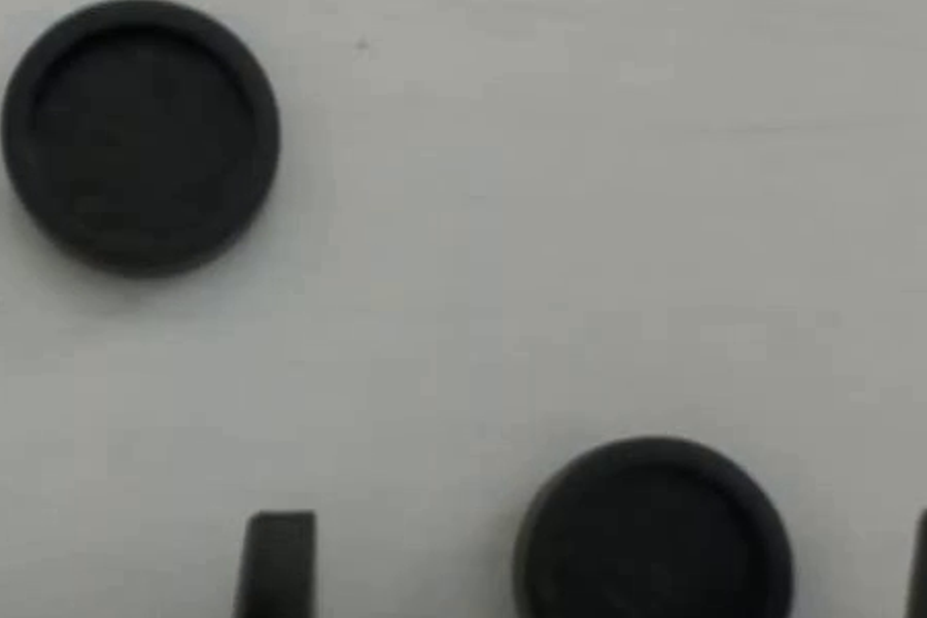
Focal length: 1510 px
Can you estimate how wide the black disc at <141, 128> actually is? Tell me briefly.
Roughly 3.0 cm.
